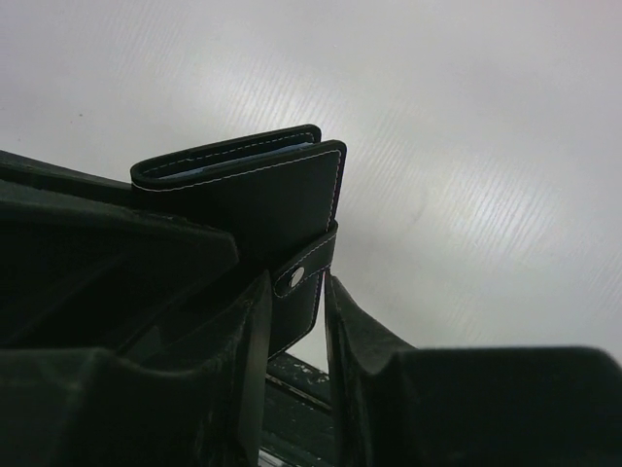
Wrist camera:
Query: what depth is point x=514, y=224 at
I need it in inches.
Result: 12.7 inches
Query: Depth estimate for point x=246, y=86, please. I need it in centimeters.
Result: 33.0 centimeters
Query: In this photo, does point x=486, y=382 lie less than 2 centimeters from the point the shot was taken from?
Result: no
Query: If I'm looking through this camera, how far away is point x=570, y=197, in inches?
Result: 12.5 inches
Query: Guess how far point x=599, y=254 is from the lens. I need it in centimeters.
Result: 31.9 centimeters
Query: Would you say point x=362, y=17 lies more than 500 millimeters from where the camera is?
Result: no
